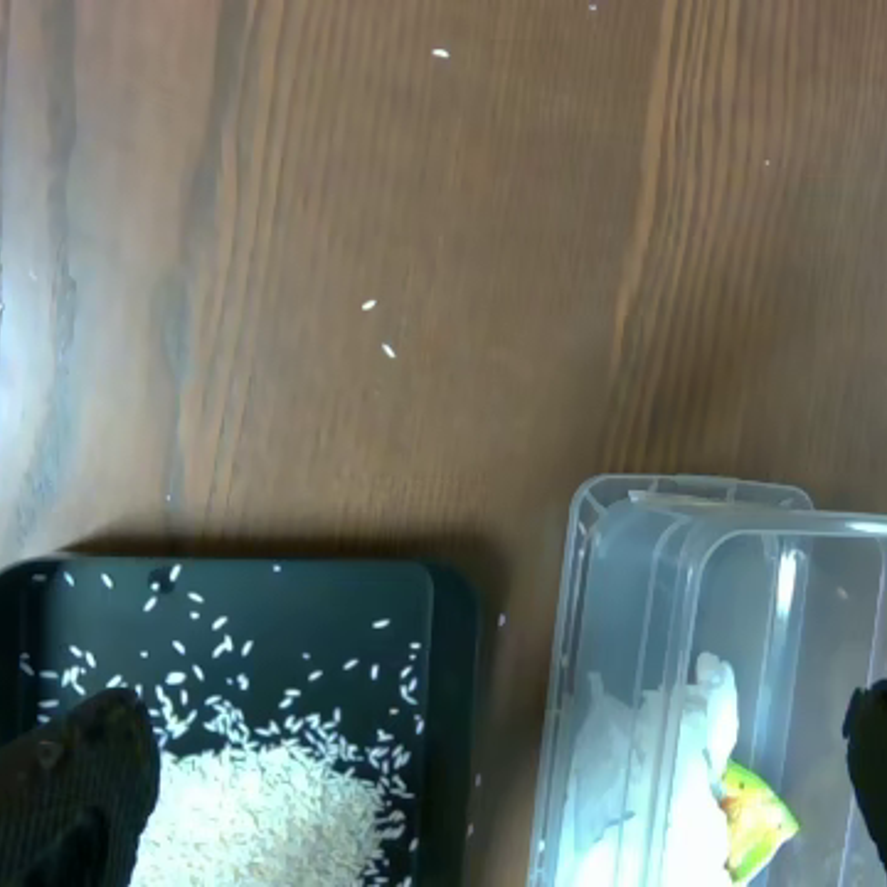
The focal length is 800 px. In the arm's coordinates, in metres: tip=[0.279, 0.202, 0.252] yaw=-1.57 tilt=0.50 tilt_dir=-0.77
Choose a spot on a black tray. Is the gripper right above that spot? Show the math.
Black tray: pixel (301, 604)
Going straight down, the gripper lands at: (273, 459)
Error right in the image ≈ 0.010 m
Error up in the image ≈ -0.063 m
Image right, in the arm's axes = (cos(yaw), sin(yaw)) = (cos(-1.57), sin(-1.57)) = (0.001, -1.000)
Image up, in the arm's axes = (-sin(yaw), cos(yaw)) = (1.000, 0.001)
Move = error right × image right + error up × image up = 0.010 × (0.001, -1.000) + (-0.063) × (1.000, 0.001) = (-0.063, -0.010) m
Goal = tip + move = (0.279, 0.202) + (-0.063, -0.010) = (0.216, 0.192) m
Distance to move = √((-0.063)² + (-0.010)²) = 0.064 m
Lined up (within 0.02 m)? 0.064 ≥ 0.02, so no
